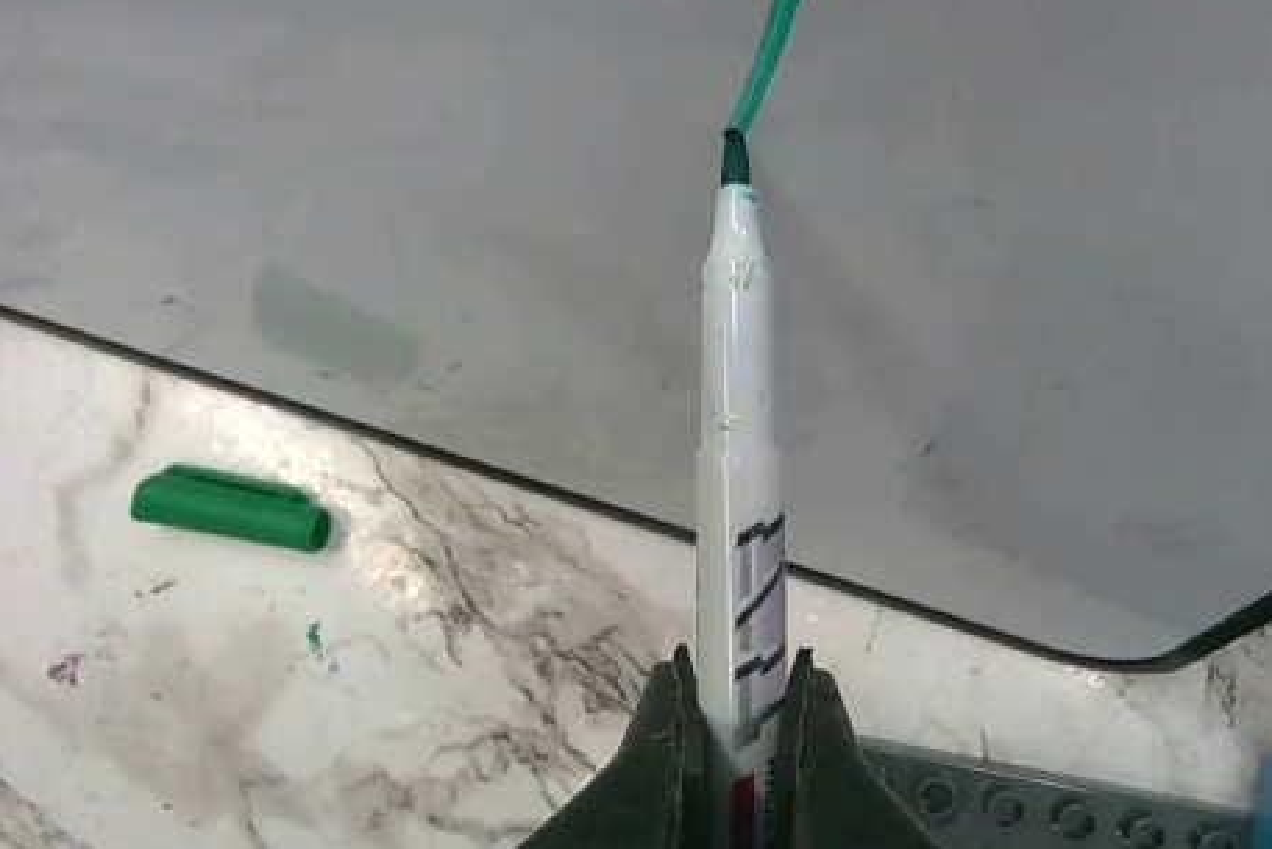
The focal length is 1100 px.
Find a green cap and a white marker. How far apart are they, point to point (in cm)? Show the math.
Green cap: at (179, 496), depth ≈ 24.6 cm
White marker: at (736, 449), depth ≈ 11.8 cm
Gap in the image plane ≈ 13.4 cm
Depth gap = 24.6 - 11.8 = 12.8 cm
Straight-line distance = sqrt(gap in the image plane^2 + depth gap^2) = sqrt(13.4^2 + 12.8^2) = 18.5 cm
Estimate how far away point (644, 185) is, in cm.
13.9
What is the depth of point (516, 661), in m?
0.256
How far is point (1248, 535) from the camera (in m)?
0.176
